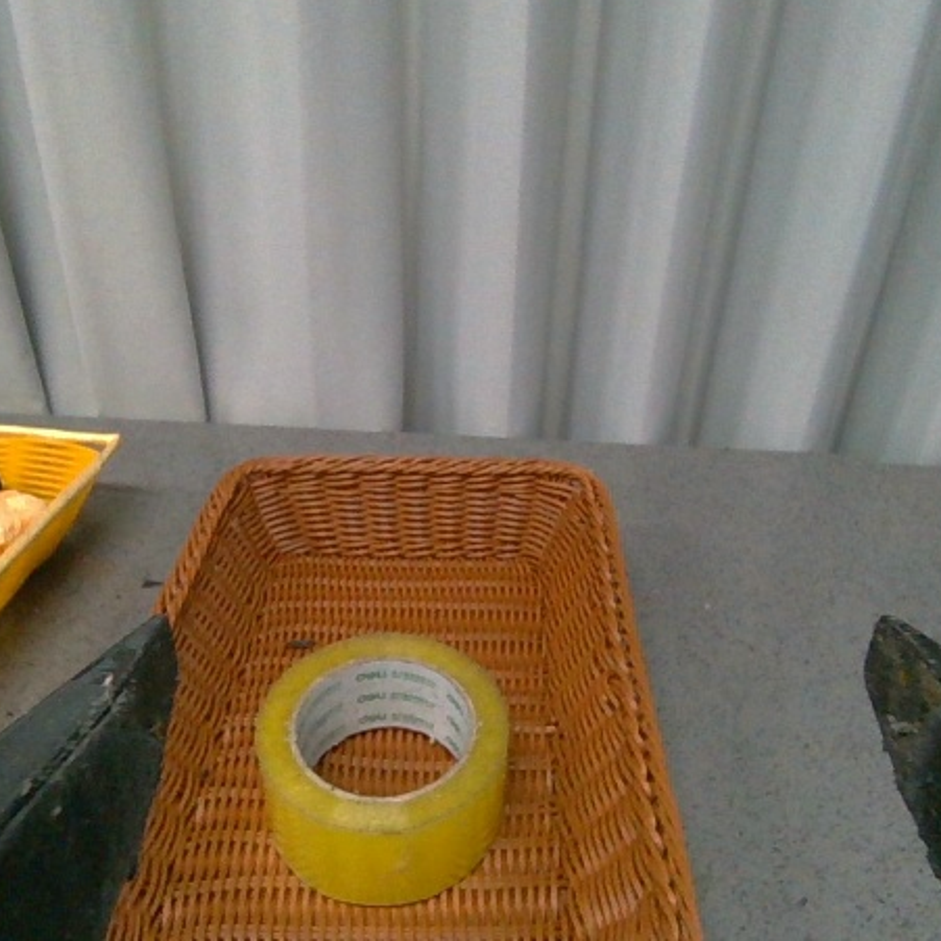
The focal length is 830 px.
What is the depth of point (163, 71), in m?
0.600
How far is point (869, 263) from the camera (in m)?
0.632
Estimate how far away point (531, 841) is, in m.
0.372
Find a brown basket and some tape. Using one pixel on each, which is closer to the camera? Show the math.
Brown basket: pixel (487, 556), depth ≈ 54.8 cm
Tape: pixel (372, 852), depth ≈ 32.3 cm
Depths: 32.3 < 54.8
Closer to the camera: tape
